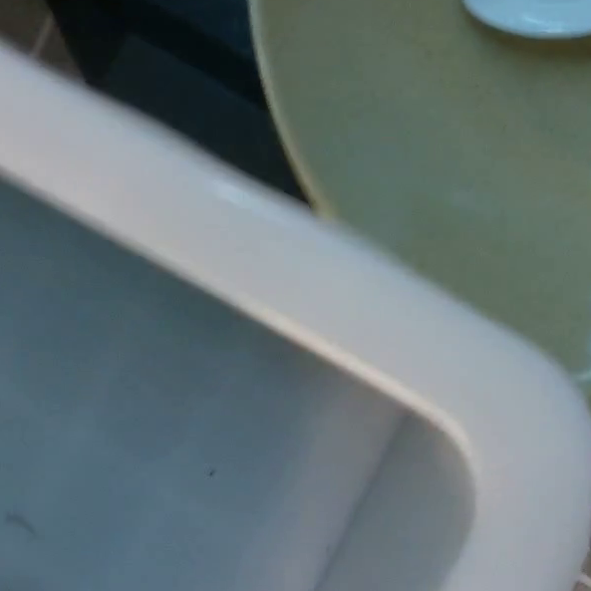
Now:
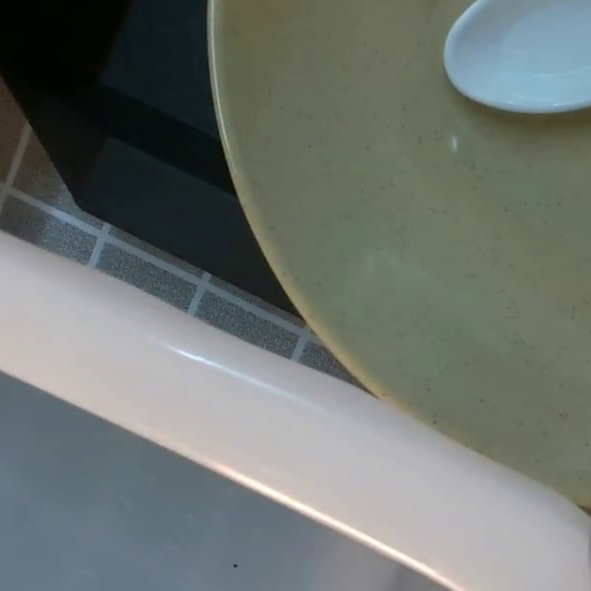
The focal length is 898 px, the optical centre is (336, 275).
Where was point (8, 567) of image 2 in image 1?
out of view
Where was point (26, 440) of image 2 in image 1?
[22, 332]
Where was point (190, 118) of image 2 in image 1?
[207, 28]
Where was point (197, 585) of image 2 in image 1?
[182, 478]
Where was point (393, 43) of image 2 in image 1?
out of view
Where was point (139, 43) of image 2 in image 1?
out of view
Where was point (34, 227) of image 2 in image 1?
hidden
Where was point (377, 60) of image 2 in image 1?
out of view
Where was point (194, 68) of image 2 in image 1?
out of view
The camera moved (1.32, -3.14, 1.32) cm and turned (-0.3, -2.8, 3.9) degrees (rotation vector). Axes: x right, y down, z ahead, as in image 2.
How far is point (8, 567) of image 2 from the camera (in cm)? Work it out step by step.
Match in image 1: out of view, so can't triangulate
Depth ≈ 31.2 cm
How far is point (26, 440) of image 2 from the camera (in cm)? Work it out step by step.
Match in image 1: (22, 332)
Lens distortion: small
Without the rotation = (22, 332) rotated by (0.3, 2.8, -3.9) degrees = (75, 346)
Shift in y = 346 - 440 = -94 px
Pixels from centre = 346 - 275 = 71 px
Depth = (focal length · move down - pixels from centre · move ahead) / shift = (898 · (-3.14) - 71 · 1.32) / (-94) = (-2819.72 - 93.72) / (-94) = -2913.44 / (-94) = 31.0 cm
